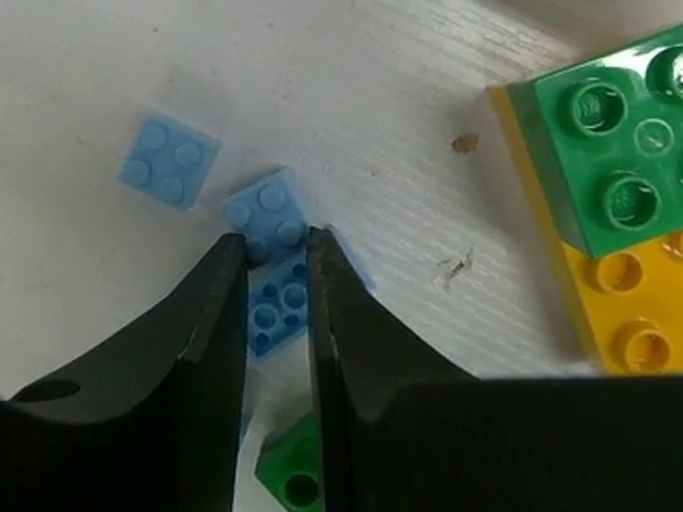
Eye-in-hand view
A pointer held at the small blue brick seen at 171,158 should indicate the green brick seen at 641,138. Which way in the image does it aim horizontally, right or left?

right

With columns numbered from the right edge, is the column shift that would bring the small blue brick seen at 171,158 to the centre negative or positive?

negative

